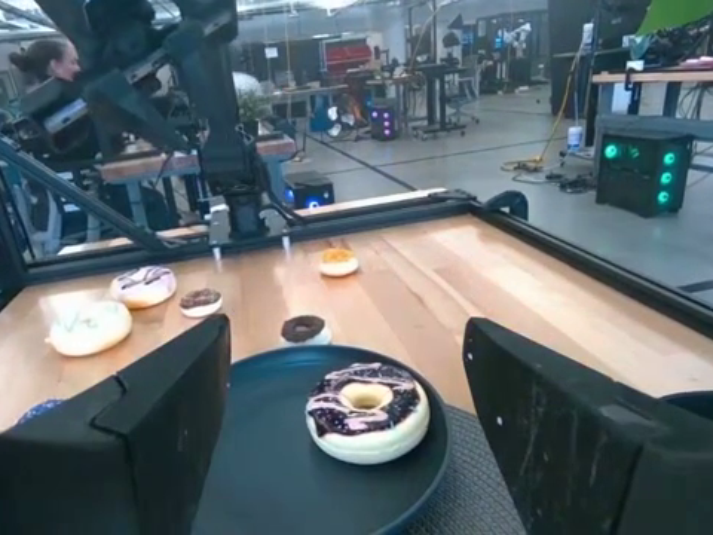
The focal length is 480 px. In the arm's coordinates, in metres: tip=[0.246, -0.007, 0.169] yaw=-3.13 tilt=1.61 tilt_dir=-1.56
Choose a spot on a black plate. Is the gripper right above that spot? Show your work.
Black plate: at (281, 489)
Where the gripper would land: below the image
Error right in the image: about -0.048 m
Error up in the image: about 0.147 m
Image right, in the arm's axes = (cos(yaw), sin(yaw)) = (cos(-3.13), sin(-3.13)) = (-1.000, -0.012)
Image up, in the arm's axes = (-sin(yaw), cos(yaw)) = (0.012, -1.000)
Move = error right * image right + error up * image up = -0.048 * (-1.000, -0.012) + 0.147 * (0.012, -1.000) = (0.050, -0.146) m
New position = tip + move = (0.246, -0.007) + (0.050, -0.146) = (0.296, -0.153) m
Distance to move = sqrt(0.050^2 + (-0.146)^2) = 0.154 m
Lined up (within 0.02 m)? 0.154 >= 0.02, so no
